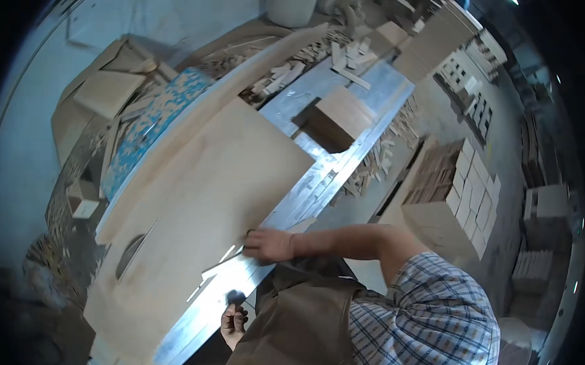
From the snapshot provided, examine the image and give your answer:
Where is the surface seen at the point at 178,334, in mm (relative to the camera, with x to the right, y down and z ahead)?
(-401, 515, 470)

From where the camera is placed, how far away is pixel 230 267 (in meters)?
0.558

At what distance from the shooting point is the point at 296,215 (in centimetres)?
61.0

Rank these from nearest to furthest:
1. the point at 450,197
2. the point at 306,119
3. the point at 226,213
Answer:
the point at 226,213 → the point at 306,119 → the point at 450,197

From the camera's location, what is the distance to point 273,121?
651 millimetres

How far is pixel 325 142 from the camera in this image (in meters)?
0.655

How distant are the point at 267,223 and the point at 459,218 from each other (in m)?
1.206

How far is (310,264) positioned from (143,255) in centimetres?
59.3

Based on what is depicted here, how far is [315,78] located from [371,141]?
32.0 cm

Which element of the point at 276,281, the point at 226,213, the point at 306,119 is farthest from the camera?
the point at 306,119

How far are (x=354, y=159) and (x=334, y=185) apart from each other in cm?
12.1

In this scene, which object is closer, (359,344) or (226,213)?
(359,344)

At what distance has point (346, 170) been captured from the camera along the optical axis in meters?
0.661

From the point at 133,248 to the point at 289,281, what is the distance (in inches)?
21.05

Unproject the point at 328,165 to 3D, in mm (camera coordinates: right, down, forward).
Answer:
(117, -55, 659)

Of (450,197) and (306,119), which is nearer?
(306,119)

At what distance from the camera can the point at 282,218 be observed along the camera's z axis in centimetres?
60.1

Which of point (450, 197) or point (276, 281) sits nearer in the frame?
point (276, 281)

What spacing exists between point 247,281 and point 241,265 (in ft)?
0.169

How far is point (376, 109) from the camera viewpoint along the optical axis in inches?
28.89

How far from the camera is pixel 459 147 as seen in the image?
3.953 feet

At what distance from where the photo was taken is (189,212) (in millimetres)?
565

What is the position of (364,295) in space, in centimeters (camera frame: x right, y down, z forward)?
(13.1, 20.4, 31.5)
